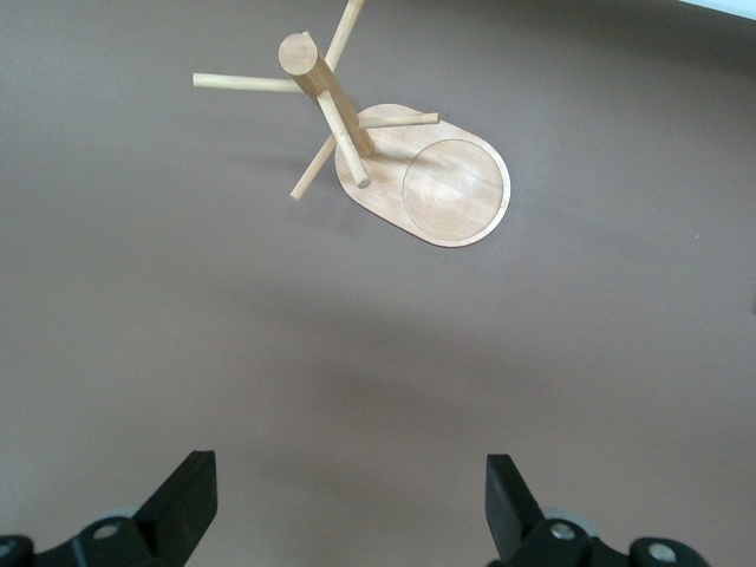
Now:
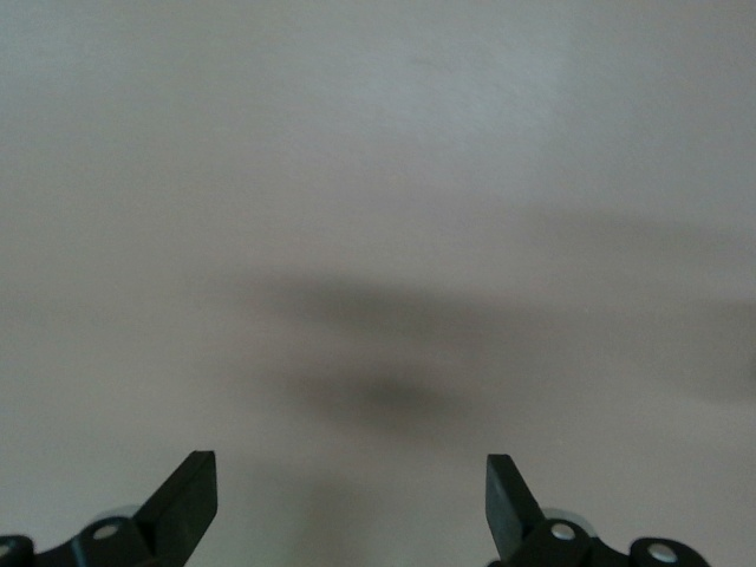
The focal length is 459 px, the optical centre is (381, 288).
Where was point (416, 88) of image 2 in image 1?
[410, 311]
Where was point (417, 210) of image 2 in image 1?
[404, 379]
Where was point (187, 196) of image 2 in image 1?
[265, 353]
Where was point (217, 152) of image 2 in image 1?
[288, 330]
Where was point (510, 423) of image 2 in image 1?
[450, 513]
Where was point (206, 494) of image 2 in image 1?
on the gripper
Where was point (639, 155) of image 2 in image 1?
[534, 363]
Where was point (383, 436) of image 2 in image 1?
[369, 514]
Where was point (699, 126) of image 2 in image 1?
[567, 352]
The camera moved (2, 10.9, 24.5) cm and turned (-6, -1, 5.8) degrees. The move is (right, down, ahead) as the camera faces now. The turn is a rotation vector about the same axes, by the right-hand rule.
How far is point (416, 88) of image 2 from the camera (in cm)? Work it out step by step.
In image 1: (410, 311)
Lens distortion: small
Corrected for the turn = (410, 311) rotated by (6, 1, -5.8) degrees = (418, 260)
Parallax in y = 260 − 88 = 172 px
Pixels from centre = 260 − 288 = -28 px
Depth = (focal length × move down − pixels from centre × move ahead) / parallax = (459 × 10.9 − (-28) × 24.5) / 172 = (5003.1 − (-686)) / 172 = 5689.1 / 172 = 33.1 cm
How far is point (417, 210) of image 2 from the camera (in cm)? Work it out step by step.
In image 1: (404, 379)
Lens distortion: small
Corrected for the turn = (404, 379) rotated by (6, 1, -5.8) degrees = (418, 327)
Parallax in y = 327 − 210 = 117 px
Pixels from centre = 327 − 288 = 39 px
Depth = (focal length × move down − pixels from centre × move ahead) / parallax = (459 × 10.9 − 39 × 24.5) / 117 = (5003.1 − 955.5) / 117 = 4047.6 / 117 = 34.6 cm
